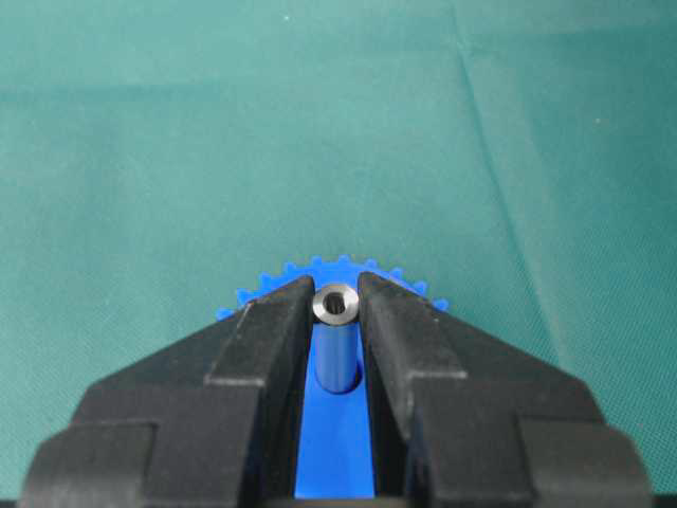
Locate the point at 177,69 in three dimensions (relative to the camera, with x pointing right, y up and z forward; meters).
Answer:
(-0.067, 0.084, 0.295)

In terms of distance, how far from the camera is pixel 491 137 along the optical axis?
274mm

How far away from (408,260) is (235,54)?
122mm

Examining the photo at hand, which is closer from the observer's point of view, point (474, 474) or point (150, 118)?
point (474, 474)

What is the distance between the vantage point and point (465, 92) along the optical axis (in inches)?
11.17

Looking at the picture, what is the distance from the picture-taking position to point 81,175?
273 millimetres

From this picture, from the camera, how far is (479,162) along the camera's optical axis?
269mm

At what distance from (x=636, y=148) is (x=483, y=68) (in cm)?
6.9

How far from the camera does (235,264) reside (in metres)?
0.25

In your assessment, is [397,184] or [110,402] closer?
[110,402]

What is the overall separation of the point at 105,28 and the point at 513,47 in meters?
0.18

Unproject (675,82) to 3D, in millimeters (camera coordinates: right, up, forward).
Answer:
(139, 74, 280)

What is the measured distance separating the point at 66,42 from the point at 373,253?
170 mm

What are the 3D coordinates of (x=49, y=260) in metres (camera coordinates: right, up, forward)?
(-0.107, 0.001, 0.258)

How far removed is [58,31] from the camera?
0.31 meters

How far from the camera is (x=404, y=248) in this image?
253mm

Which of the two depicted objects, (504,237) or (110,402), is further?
(504,237)

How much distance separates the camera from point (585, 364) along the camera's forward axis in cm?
23.6

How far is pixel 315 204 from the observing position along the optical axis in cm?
26.3

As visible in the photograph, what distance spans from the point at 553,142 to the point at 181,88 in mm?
155

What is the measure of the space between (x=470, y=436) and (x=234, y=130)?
222 millimetres
